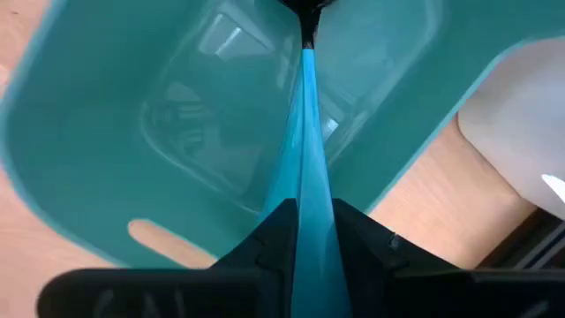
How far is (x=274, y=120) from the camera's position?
0.17 metres

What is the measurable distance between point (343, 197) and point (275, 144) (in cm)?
5.3

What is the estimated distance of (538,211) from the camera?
0.764 ft

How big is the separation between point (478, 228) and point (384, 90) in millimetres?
150

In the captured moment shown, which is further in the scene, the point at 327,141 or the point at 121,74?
the point at 327,141

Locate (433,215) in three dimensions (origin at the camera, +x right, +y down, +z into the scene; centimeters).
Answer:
(11.7, 4.2, 22.3)

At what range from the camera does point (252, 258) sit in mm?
62

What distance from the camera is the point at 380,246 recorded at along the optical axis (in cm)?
6.8

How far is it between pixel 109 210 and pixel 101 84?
0.177ft

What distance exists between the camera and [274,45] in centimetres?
16.3

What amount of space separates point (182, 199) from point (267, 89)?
0.08m

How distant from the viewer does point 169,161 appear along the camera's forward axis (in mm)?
169

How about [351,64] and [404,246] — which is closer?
[404,246]

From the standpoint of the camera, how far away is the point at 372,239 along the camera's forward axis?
0.235 feet

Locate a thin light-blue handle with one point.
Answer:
(305, 132)

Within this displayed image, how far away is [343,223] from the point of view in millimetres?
85

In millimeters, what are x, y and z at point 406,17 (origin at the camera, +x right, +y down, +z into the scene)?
(73, -86, 169)
